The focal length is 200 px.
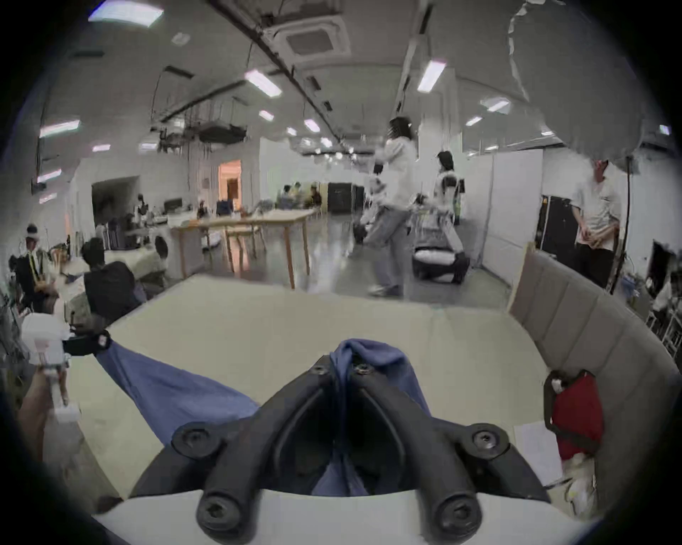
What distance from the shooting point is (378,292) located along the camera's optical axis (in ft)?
6.758

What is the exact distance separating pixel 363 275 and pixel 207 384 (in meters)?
2.145

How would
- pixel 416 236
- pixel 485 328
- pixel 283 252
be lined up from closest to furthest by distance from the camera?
pixel 485 328, pixel 283 252, pixel 416 236

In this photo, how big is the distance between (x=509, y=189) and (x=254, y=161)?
23.274 feet

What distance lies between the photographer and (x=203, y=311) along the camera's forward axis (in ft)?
2.711

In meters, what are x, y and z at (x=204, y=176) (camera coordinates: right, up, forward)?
(-5.156, 3.652, 5.892)

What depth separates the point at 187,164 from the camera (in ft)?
17.814

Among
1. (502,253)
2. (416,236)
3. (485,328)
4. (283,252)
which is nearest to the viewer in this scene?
(485,328)

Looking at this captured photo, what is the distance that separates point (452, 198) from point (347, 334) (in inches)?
74.75

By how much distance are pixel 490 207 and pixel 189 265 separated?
4.406 meters

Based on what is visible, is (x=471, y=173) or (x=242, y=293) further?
(x=471, y=173)

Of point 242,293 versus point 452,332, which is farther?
point 242,293

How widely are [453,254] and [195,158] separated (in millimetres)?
8491

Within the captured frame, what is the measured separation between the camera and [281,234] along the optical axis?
4.908 metres

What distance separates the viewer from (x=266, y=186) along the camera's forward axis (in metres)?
6.527

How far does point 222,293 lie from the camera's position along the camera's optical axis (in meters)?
0.999

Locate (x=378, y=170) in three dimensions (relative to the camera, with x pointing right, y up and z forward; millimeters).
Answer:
(684, 1865, 3312)

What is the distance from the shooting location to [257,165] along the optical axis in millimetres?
5900

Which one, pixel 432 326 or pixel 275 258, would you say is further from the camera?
pixel 275 258

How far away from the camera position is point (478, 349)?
0.604 meters

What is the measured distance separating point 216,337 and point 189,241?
2.336 metres

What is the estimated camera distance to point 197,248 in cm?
243.9

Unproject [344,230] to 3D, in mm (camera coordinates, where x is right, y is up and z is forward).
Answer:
(95, 1130, 5235)
